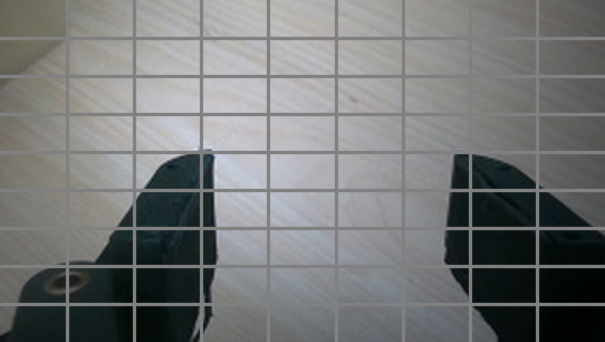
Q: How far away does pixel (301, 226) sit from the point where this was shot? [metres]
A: It's about 0.201 m away.
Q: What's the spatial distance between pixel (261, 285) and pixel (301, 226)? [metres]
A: Around 0.029 m, point to point.
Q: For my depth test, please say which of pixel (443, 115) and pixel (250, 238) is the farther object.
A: Pixel (443, 115) is deeper.
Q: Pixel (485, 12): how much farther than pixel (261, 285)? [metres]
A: I'd say 0.112 m.
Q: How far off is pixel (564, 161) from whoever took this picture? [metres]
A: The depth is 0.232 m.
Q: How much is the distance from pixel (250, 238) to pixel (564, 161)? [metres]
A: Roughly 0.146 m in a straight line.
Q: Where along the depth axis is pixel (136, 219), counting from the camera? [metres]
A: 0.074 m, roughly.
